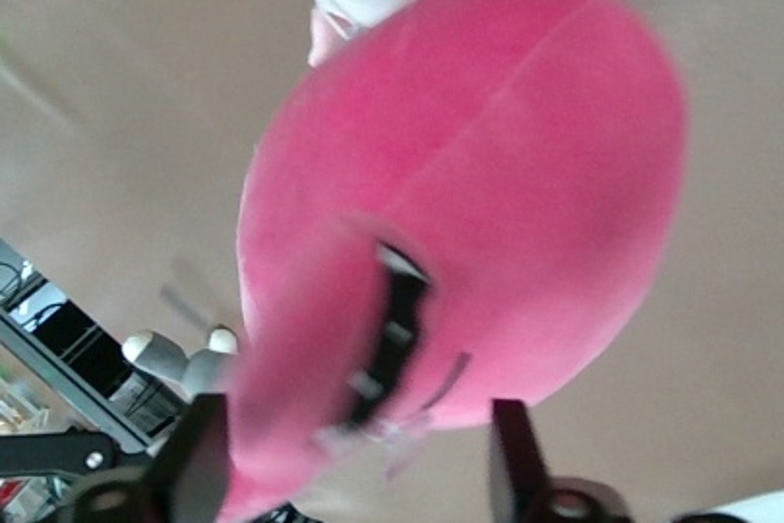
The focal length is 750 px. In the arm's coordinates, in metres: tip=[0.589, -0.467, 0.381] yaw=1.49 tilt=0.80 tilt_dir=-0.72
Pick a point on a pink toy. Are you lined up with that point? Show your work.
Pink toy: at (490, 134)
Going straight down, the gripper lands at: (488, 277)
Error right in the image ≈ -0.015 m
Error up in the image ≈ 0.025 m
Image right, in the arm's axes = (cos(yaw), sin(yaw)) = (cos(1.49), sin(1.49)) = (0.081, 0.997)
Image up, in the arm's axes = (-sin(yaw), cos(yaw)) = (-0.997, 0.081)
Move = error right × image right + error up × image up = -0.015 × (0.081, 0.997) + 0.025 × (-0.997, 0.081) = (-0.026, -0.013) m
New position = tip + move = (0.589, -0.467) + (-0.026, -0.013) = (0.563, -0.480) m
Distance to move = √((-0.026)² + (-0.013)²) = 0.029 m
Lined up (within 0.02 m)? 0.029 ≥ 0.02, so no
